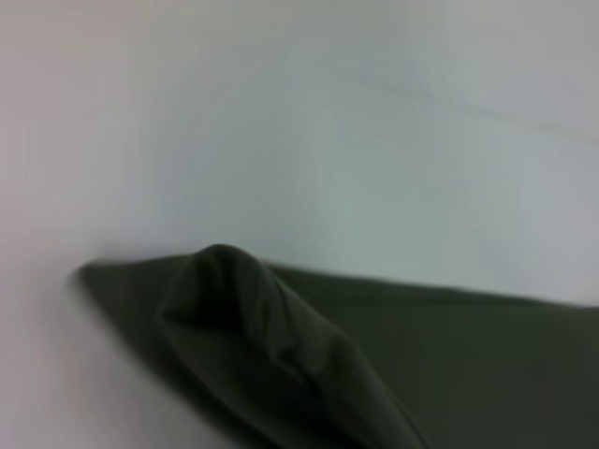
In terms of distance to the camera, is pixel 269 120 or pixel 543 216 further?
pixel 543 216

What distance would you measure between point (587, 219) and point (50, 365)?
1.673 ft

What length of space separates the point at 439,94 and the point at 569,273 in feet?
0.63

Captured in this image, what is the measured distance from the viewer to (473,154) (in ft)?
1.63

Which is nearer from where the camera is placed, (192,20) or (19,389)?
(19,389)

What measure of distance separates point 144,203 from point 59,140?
0.05 m

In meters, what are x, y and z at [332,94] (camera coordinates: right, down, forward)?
(0.030, -0.100, 0.427)

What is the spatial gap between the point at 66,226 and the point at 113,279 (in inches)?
1.28

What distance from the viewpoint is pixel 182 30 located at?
370 millimetres

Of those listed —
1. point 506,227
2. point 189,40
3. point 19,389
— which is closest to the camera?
point 19,389

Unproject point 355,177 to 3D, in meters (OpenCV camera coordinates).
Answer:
(0.043, -0.035, 0.397)

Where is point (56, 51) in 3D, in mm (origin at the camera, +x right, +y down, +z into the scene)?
(-127, -94, 308)

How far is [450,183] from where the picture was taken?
1.503ft

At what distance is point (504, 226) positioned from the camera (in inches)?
18.58

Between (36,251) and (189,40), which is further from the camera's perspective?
(189,40)

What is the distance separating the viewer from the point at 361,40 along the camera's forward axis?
483mm

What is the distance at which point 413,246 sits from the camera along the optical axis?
1.299 feet

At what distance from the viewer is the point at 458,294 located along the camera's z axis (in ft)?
1.30

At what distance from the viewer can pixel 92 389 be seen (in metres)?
0.24

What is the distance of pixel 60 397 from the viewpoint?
0.23 metres

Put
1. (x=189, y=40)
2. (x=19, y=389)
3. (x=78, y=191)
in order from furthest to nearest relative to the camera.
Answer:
(x=189, y=40), (x=78, y=191), (x=19, y=389)

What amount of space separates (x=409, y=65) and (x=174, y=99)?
0.824 feet

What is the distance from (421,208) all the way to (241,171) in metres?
0.15
